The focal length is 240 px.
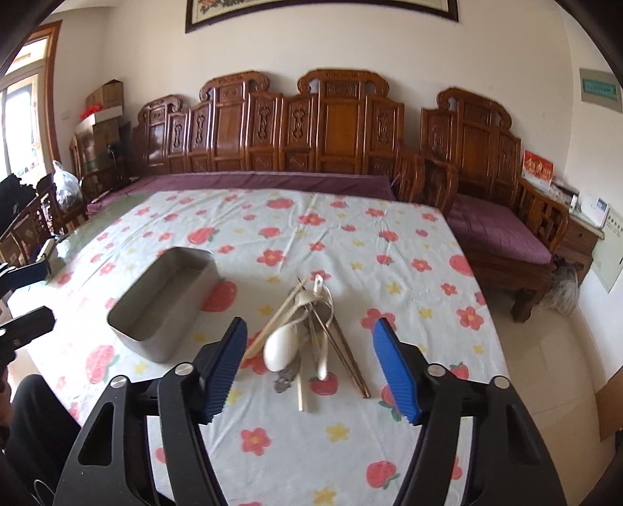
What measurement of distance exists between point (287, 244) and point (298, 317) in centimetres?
20.4

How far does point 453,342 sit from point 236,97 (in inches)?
63.28

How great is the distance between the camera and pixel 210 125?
130.1cm

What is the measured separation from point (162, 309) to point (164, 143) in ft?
5.52

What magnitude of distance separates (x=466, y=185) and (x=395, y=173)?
43.4 centimetres

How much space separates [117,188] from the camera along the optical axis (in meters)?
1.32

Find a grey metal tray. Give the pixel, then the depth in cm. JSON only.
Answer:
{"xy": [152, 345], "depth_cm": 24.8}

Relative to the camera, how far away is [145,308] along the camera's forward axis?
1.144ft

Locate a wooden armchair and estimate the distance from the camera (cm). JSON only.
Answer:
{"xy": [502, 230], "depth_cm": 77.6}

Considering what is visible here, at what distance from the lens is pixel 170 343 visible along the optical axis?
0.28 meters

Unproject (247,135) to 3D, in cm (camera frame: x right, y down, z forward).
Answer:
(-38.4, -78.2, 128.8)

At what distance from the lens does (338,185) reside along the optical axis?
1107 millimetres

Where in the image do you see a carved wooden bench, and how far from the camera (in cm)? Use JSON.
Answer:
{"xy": [331, 129], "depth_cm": 118.5}

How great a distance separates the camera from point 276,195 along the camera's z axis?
0.73 m

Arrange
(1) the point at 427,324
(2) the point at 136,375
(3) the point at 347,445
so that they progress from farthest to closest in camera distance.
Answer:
(1) the point at 427,324, (2) the point at 136,375, (3) the point at 347,445

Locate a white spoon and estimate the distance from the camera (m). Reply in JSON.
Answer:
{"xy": [282, 346], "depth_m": 0.277}

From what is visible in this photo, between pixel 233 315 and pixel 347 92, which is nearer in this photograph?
pixel 233 315

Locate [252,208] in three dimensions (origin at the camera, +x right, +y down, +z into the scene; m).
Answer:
(-0.165, -0.154, 0.657)

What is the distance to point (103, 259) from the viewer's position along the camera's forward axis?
46.6 centimetres

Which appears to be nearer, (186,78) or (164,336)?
(164,336)

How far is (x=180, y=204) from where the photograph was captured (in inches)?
27.97
